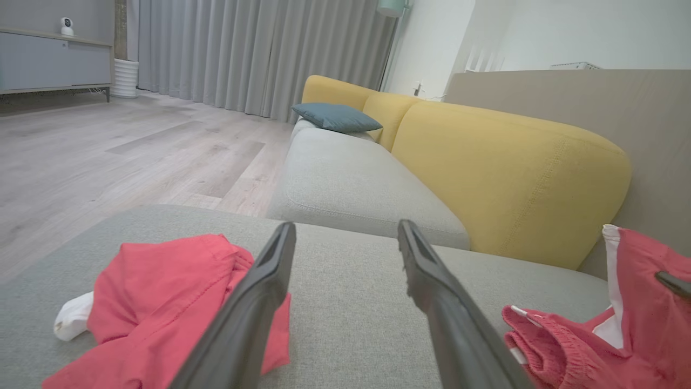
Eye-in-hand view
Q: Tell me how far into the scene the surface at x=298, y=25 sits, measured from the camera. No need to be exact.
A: 317 centimeters
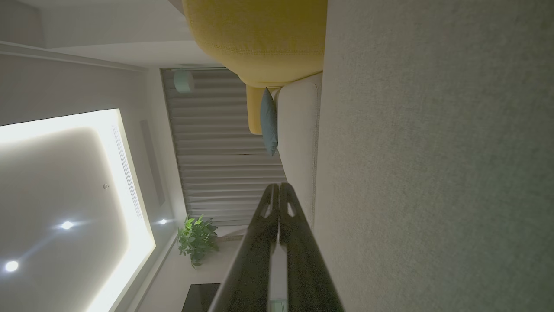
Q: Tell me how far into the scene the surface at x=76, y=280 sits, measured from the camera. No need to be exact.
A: 219 centimeters
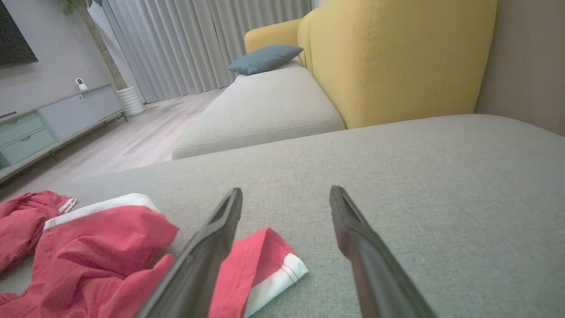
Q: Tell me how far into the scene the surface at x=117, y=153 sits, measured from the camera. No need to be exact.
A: 180 centimeters
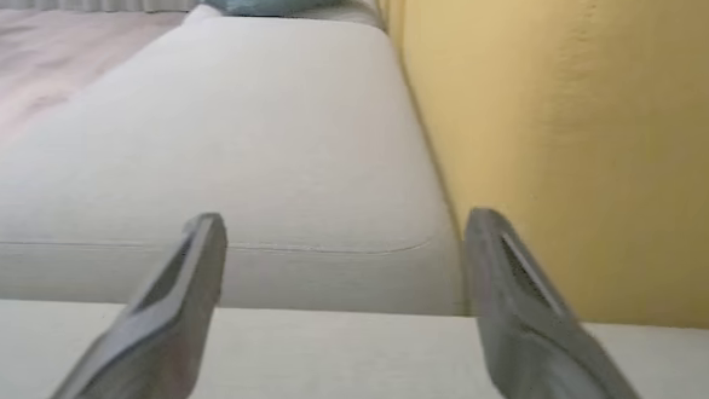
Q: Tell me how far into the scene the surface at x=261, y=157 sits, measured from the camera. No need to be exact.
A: 66 centimeters
